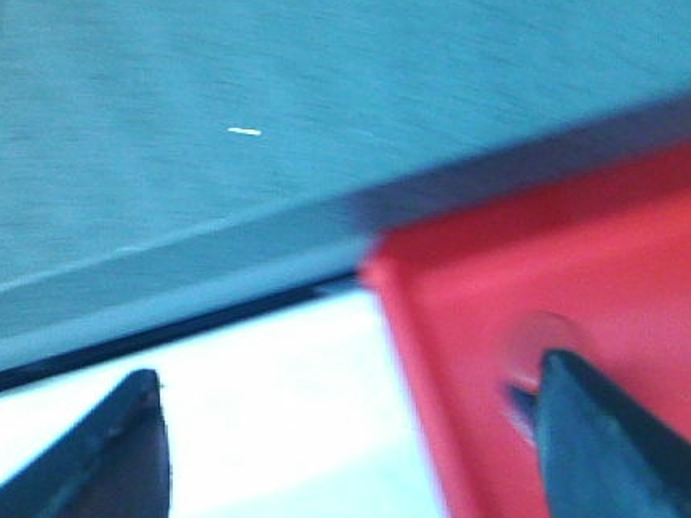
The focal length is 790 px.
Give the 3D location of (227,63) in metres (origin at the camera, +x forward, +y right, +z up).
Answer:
(0.461, -0.070, 0.116)

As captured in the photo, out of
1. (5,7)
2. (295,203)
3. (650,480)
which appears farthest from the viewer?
(5,7)

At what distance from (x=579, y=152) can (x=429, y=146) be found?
7.7cm

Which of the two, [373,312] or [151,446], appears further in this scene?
[373,312]

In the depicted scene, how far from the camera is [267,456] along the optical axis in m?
0.42

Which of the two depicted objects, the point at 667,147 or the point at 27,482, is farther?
the point at 667,147

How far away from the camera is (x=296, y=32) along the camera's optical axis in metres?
0.47

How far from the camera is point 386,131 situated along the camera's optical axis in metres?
0.40

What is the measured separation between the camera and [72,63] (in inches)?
19.41

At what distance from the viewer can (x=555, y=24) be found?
42.2 centimetres

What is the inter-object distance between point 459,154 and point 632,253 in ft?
0.41

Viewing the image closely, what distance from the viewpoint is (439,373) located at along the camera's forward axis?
417 millimetres

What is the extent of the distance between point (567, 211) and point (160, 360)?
0.25 metres

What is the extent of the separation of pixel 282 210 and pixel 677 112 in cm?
20.2

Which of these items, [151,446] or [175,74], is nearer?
[151,446]

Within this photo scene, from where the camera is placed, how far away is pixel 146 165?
0.42 metres

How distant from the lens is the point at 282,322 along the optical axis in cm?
46.5

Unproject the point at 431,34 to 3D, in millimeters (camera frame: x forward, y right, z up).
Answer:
(439, 48, 127)

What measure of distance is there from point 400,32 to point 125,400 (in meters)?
0.38

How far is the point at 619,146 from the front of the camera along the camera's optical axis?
399 millimetres

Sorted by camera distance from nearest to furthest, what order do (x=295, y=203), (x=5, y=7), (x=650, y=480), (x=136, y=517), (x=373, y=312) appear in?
(x=650, y=480), (x=136, y=517), (x=295, y=203), (x=373, y=312), (x=5, y=7)

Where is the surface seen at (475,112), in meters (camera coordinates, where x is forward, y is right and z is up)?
(0.396, 0.066, 0.074)

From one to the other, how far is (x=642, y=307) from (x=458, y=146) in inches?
5.21
